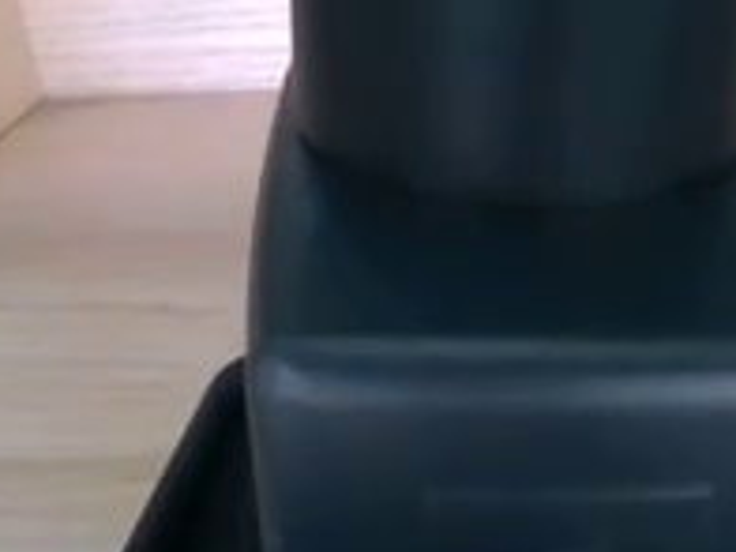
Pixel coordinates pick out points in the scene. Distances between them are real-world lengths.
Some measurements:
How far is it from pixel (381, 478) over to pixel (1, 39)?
390 mm

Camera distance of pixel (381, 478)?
68 mm

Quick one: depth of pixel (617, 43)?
71 mm

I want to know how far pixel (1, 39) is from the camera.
427 mm

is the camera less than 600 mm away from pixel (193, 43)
Yes

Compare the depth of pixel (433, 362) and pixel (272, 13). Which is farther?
Pixel (272, 13)

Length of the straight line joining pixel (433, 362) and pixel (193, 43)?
375 mm

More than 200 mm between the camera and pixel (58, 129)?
Yes

